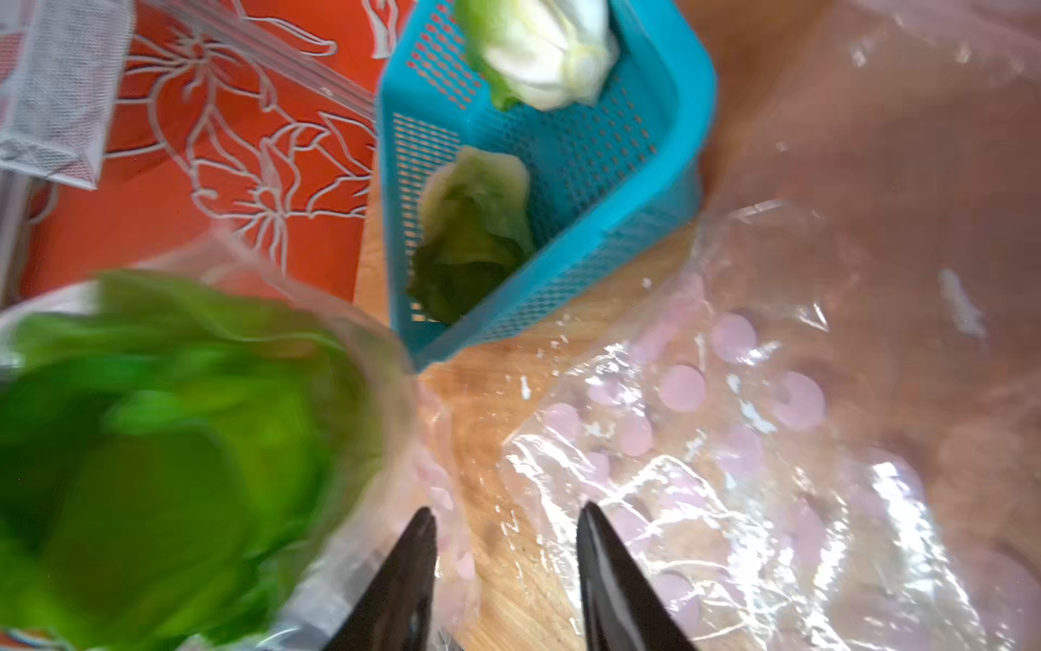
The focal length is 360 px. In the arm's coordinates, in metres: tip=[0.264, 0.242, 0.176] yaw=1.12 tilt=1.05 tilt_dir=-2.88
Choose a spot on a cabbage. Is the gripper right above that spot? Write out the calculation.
Cabbage: pixel (540, 46)
Spot straight below the gripper: (734, 471)
Offset right in the image ≈ -0.063 m
Offset up in the image ≈ 0.264 m
Image right, in the arm's axes = (cos(yaw), sin(yaw)) = (cos(1.12), sin(1.12)) = (0.436, 0.900)
Image up, in the arm's axes = (-sin(yaw), cos(yaw)) = (-0.900, 0.436)
Move = offset right × image right + offset up × image up = -0.063 × (0.436, 0.900) + 0.264 × (-0.900, 0.436) = (-0.265, 0.058) m
Goal = tip + move = (0.264, 0.242) + (-0.265, 0.058) = (-0.001, 0.300) m
Length of the move = √((-0.265)² + 0.058²) = 0.271 m
Lined up (within 0.02 m)? 0.271 ≥ 0.02, so no
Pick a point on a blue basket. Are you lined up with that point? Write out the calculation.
Blue basket: pixel (609, 157)
Spot straight below the gripper: (734, 471)
Offset right in the image ≈ -0.059 m
Offset up in the image ≈ 0.214 m
Image right, in the arm's axes = (cos(yaw), sin(yaw)) = (cos(1.12), sin(1.12)) = (0.436, 0.900)
Image up, in the arm's axes = (-sin(yaw), cos(yaw)) = (-0.900, 0.436)
Move = offset right × image right + offset up × image up = -0.059 × (0.436, 0.900) + 0.214 × (-0.900, 0.436) = (-0.218, 0.040) m
Goal = tip + move = (0.264, 0.242) + (-0.218, 0.040) = (0.046, 0.282) m
Length of the move = √((-0.218)² + 0.040²) = 0.222 m
Lined up (within 0.02 m)? 0.222 ≥ 0.02, so no
